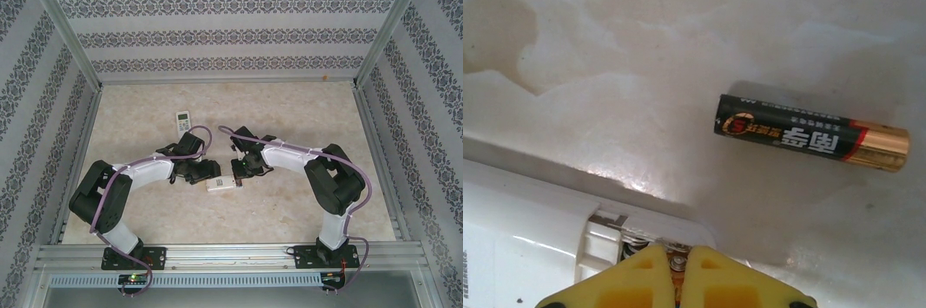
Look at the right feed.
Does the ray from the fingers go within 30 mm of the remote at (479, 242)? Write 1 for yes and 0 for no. 0
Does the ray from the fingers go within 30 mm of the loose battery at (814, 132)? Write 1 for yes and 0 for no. 0
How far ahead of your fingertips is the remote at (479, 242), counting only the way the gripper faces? 8 mm
